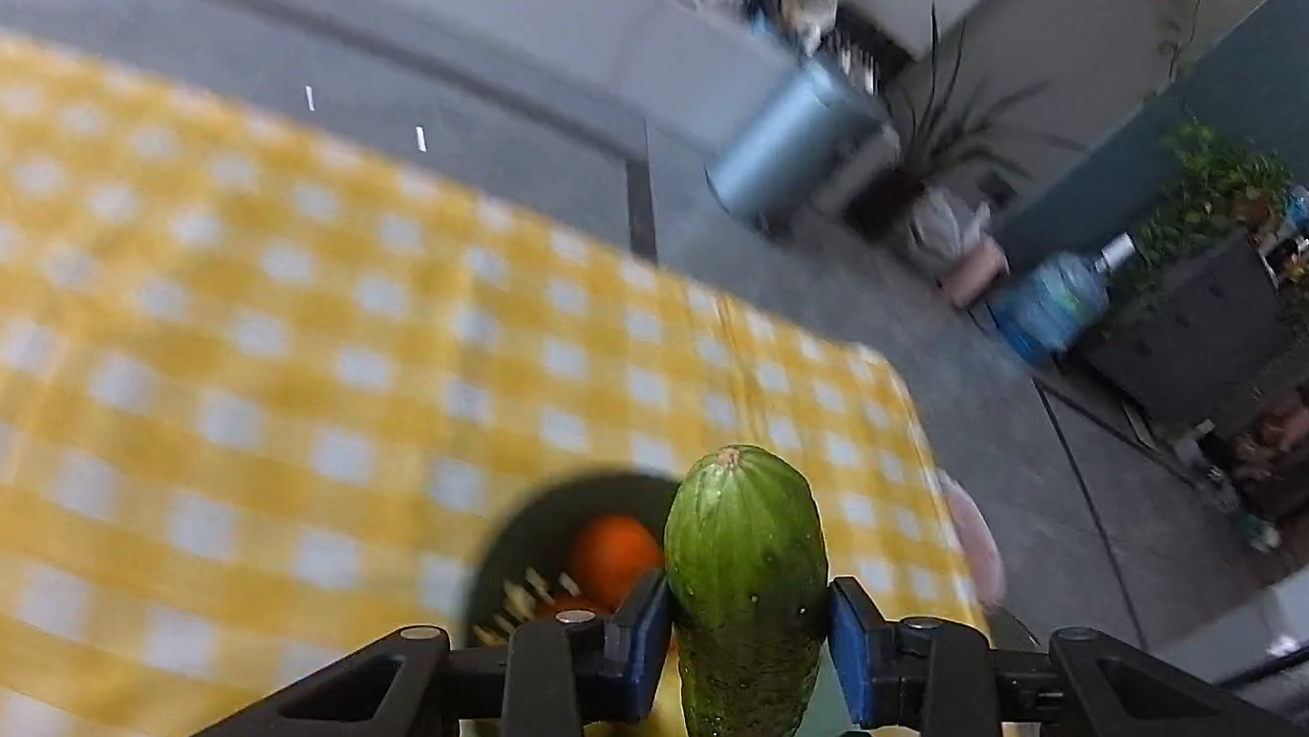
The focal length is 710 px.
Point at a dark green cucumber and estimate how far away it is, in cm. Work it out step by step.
Position in the image: (748, 604)
Endpoints: (674, 620), (825, 603)
Apparent span = sqrt((825 - 674)**2 + (620 - 603)**2) = 152 px
Actual span ~ 2.9 cm
Depth = focal length * actual span / apparent span = 710 * 2.9 / 152 = 13.5 cm
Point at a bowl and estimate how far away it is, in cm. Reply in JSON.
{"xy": [524, 537], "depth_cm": 27.5}
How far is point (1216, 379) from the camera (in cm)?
289.8
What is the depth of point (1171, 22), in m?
1.729
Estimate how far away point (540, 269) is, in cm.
46.4
